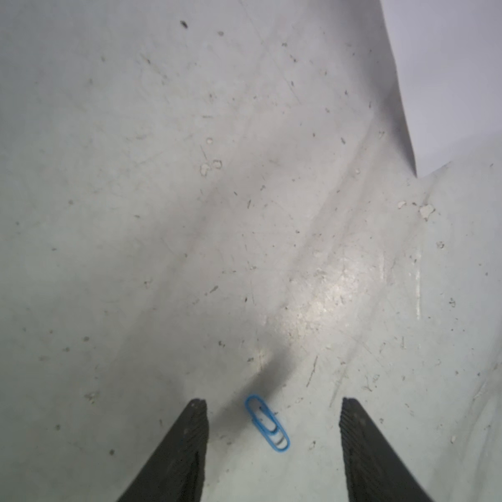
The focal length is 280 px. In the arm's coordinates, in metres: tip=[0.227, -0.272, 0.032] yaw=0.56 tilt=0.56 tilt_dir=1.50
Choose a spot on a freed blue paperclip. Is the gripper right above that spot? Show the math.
Freed blue paperclip: at (267, 423)
Where the gripper would land: (253, 387)
Gap right in the image: about 0.006 m
Gap up in the image: about -0.015 m
Image right, in the arm's axes = (cos(yaw), sin(yaw)) = (cos(0.56), sin(0.56)) = (0.847, 0.531)
Image up, in the arm's axes = (-sin(yaw), cos(yaw)) = (-0.531, 0.847)
Move = gap right * image right + gap up * image up = 0.006 * (0.847, 0.531) + (-0.015) * (-0.531, 0.847) = (0.013, -0.010) m
Goal = tip + move = (0.227, -0.272) + (0.013, -0.010) = (0.240, -0.282) m
Length of the move = sqrt(0.013^2 + (-0.010)^2) = 0.016 m
Lined up (within 0.02 m)? 0.016 < 0.02, so yes
